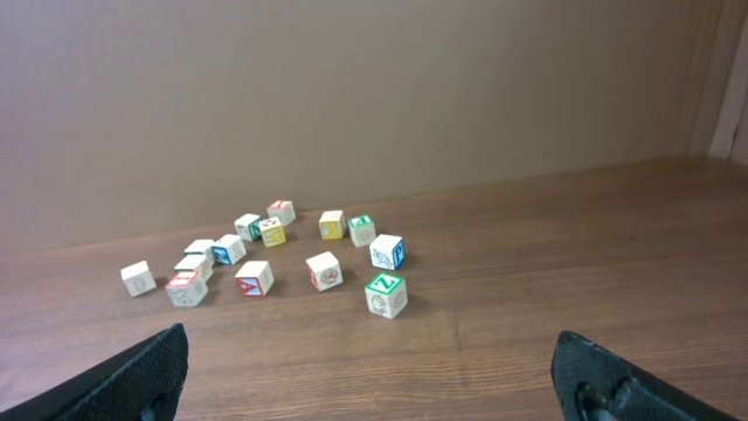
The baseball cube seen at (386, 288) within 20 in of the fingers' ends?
yes
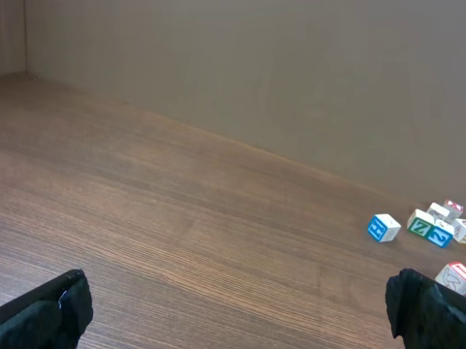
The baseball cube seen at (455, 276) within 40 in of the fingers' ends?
yes
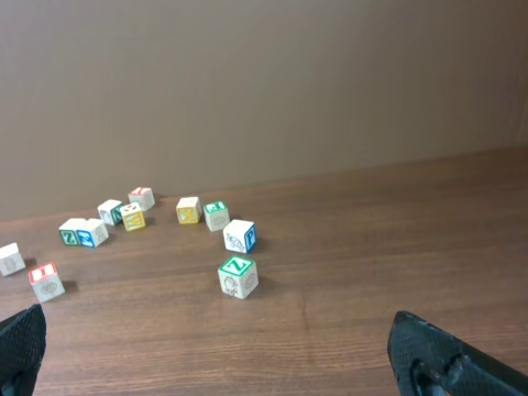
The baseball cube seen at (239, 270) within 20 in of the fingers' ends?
yes
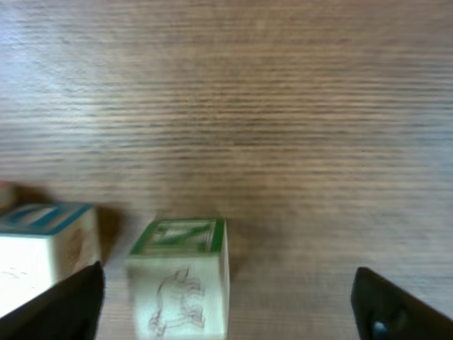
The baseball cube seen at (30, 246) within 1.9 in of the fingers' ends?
no
